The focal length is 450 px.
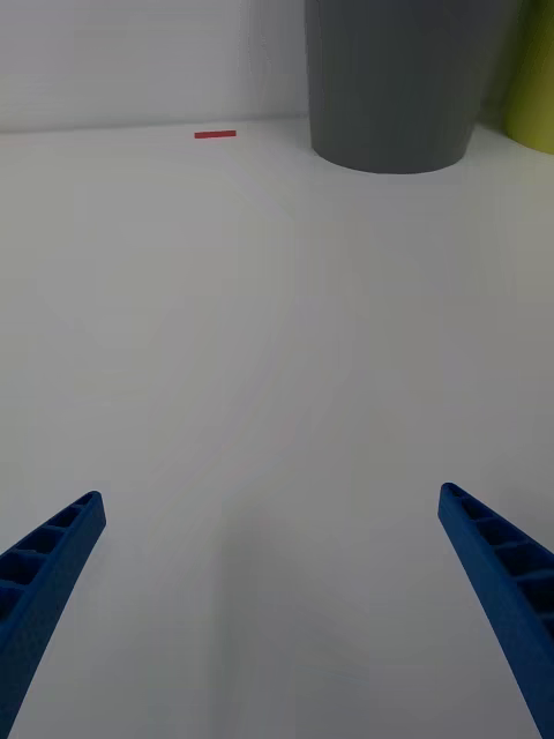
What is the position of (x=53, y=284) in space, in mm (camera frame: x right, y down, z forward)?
(-147, -58, 299)

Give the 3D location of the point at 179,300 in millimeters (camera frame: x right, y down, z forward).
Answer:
(-60, -45, 285)

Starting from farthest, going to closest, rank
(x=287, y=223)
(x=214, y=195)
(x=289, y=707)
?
(x=214, y=195)
(x=287, y=223)
(x=289, y=707)

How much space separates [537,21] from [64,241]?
1.496 ft

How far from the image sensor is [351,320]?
268 millimetres

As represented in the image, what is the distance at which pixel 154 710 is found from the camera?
0.140 metres

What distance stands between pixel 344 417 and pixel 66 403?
139 millimetres

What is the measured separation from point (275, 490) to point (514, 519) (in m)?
0.097

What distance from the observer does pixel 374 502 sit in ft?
0.614

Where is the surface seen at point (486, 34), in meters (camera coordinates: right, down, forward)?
(0.161, -0.258, 0.343)

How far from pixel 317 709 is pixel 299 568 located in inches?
1.70

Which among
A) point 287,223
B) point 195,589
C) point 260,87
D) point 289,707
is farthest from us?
point 260,87

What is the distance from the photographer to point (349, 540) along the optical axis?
0.578ft

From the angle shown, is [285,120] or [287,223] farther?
[285,120]

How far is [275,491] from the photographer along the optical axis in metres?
0.191

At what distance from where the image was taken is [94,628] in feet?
0.511

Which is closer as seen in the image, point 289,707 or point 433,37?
point 289,707

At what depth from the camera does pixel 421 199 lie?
377 mm

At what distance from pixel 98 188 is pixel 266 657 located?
392 millimetres

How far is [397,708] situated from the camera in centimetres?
13.9

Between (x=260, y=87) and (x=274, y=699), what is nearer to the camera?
(x=274, y=699)

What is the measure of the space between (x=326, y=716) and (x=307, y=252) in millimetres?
265

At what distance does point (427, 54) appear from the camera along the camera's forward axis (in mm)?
343
